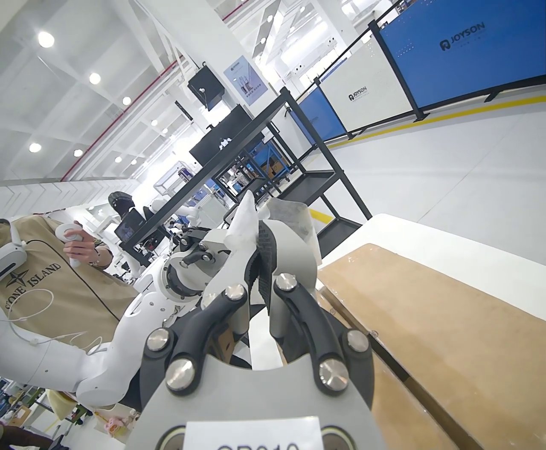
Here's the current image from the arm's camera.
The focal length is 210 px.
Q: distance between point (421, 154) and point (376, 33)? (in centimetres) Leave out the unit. 135.8
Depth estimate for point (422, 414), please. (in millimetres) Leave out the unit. 160
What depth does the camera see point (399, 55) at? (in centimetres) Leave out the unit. 191.7
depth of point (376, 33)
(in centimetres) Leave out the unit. 190.3
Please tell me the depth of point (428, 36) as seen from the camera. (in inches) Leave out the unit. 63.0
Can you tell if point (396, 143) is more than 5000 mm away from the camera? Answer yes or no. no
